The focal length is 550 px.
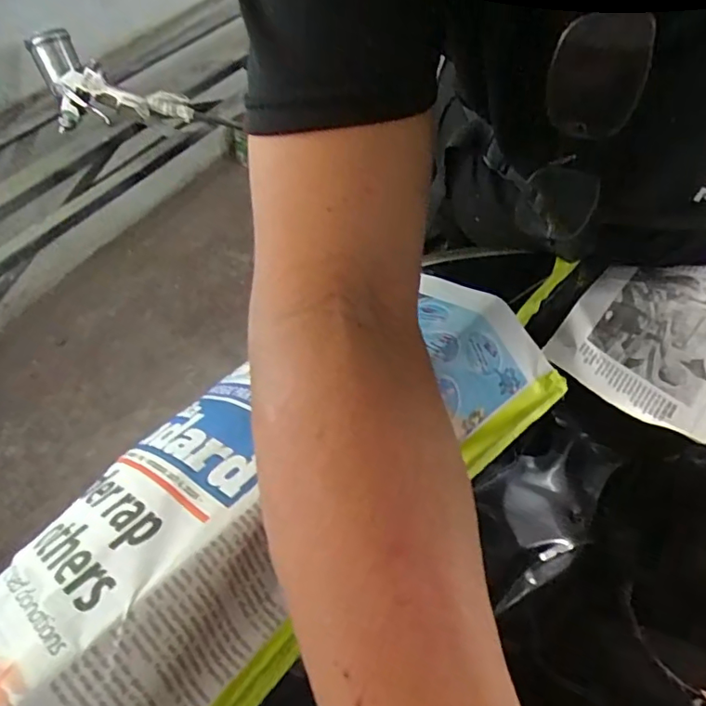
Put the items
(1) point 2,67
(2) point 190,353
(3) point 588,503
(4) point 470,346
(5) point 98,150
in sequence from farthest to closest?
(2) point 190,353 → (5) point 98,150 → (1) point 2,67 → (3) point 588,503 → (4) point 470,346

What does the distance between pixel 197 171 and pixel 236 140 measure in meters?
0.182

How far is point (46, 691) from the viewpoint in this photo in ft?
0.599

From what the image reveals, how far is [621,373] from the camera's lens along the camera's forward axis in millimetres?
376

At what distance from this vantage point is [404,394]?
20.7 cm

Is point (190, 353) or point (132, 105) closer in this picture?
point (132, 105)

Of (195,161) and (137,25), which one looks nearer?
(137,25)

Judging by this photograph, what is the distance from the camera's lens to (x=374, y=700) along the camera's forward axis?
0.151m

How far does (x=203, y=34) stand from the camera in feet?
3.666

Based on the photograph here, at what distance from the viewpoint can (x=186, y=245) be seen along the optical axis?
138.2cm

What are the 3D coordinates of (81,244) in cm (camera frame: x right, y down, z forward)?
(-55.4, -22.1, 111.3)

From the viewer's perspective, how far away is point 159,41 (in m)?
1.065

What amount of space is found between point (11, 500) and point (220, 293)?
63.5 cm

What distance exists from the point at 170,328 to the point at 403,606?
1.229 m

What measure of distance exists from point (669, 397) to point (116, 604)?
35.2 centimetres

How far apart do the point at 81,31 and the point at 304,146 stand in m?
0.965

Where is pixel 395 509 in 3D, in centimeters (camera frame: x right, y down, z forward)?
(1.3, 4.9, 17.2)

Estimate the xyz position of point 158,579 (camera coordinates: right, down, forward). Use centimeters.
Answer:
(-7.5, 8.7, 21.1)

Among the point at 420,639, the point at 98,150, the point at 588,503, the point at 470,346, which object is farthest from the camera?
the point at 98,150

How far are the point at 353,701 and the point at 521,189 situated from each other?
1.175 ft

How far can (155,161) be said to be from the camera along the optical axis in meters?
0.953

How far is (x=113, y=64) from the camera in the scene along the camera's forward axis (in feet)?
3.202

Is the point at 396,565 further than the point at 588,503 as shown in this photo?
No
